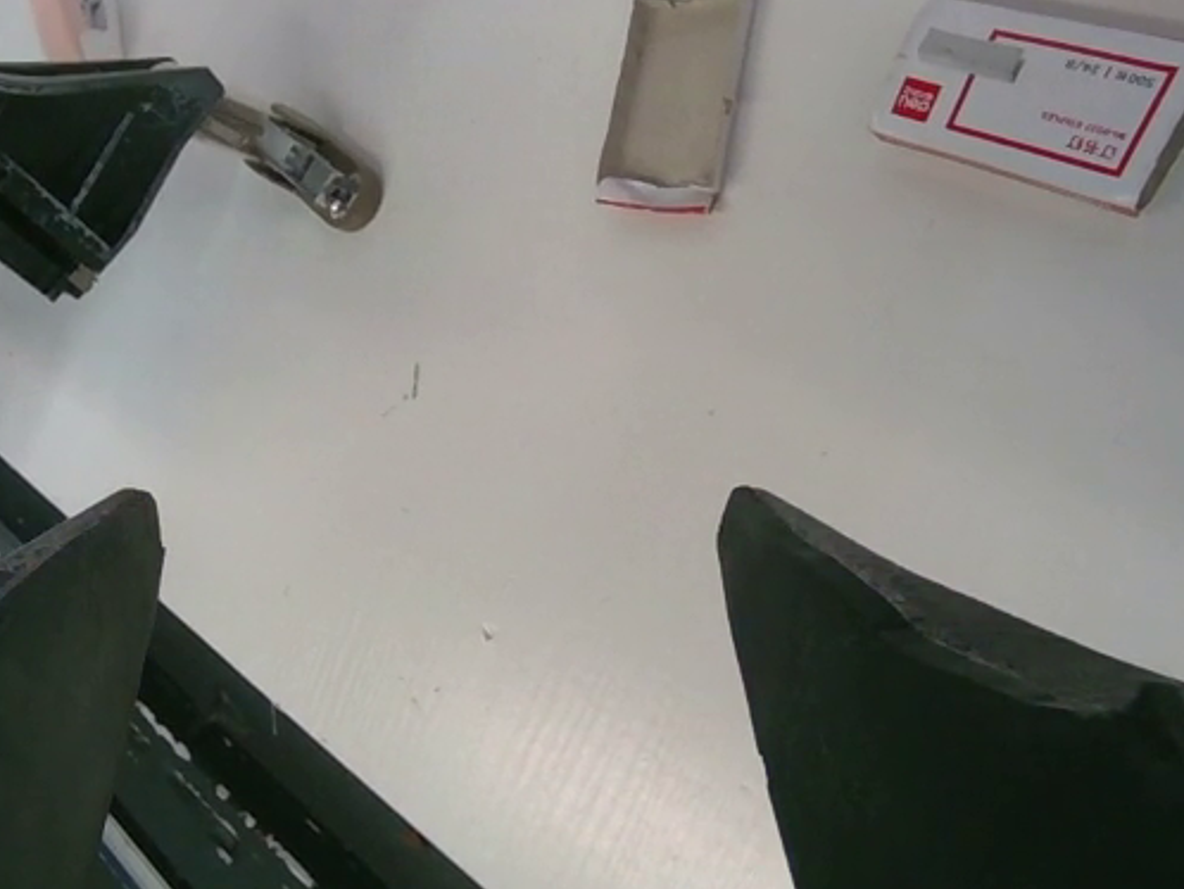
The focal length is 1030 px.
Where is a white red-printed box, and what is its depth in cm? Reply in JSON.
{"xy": [1040, 98], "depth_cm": 24.6}
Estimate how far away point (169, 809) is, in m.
0.41
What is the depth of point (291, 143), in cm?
41.1
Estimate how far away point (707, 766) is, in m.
0.28
